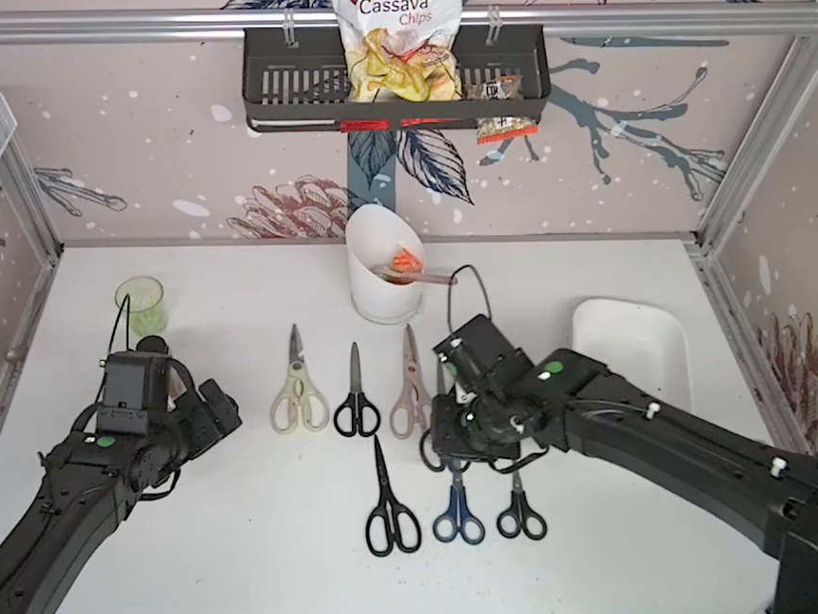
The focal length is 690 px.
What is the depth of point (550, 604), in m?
0.841
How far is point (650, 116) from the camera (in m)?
1.132
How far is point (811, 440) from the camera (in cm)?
102.0
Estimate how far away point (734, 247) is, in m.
1.244
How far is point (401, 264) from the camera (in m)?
1.097
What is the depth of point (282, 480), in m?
0.933
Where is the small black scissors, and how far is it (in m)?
(359, 416), 1.002 m
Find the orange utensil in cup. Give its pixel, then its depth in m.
(405, 267), 1.096 m
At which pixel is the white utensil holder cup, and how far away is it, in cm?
(386, 260), 112.9 cm
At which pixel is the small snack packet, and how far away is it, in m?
(491, 128), 0.911 m
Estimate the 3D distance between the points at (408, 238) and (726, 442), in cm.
61.9
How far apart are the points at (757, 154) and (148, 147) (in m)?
0.986
